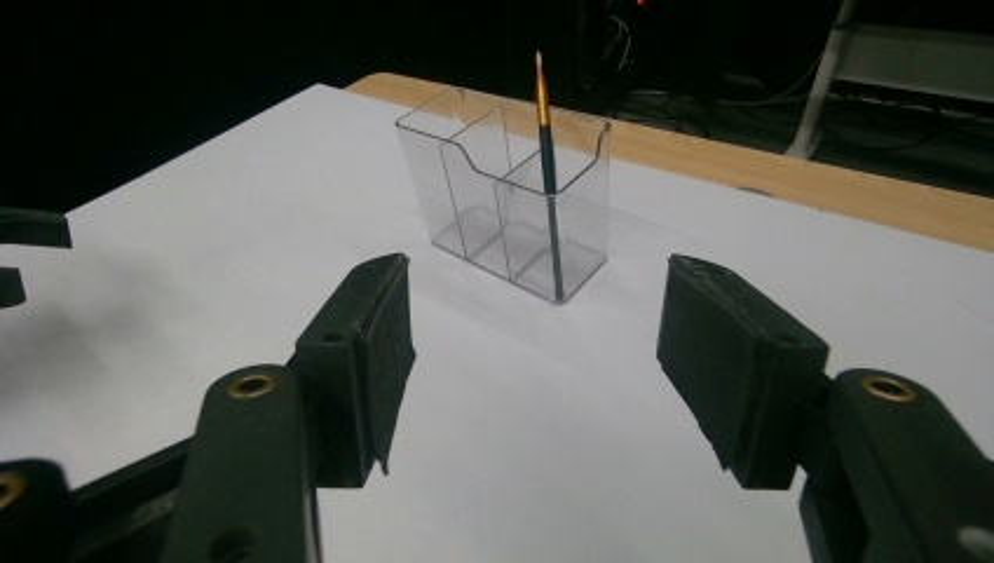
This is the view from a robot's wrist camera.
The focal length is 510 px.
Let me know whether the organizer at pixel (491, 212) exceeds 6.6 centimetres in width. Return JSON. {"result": true}
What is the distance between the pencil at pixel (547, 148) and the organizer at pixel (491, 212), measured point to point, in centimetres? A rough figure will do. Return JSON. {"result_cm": 5}
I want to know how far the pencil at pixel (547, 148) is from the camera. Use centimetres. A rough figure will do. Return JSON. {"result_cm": 31}
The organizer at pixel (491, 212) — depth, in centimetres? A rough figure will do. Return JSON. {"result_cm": 32}
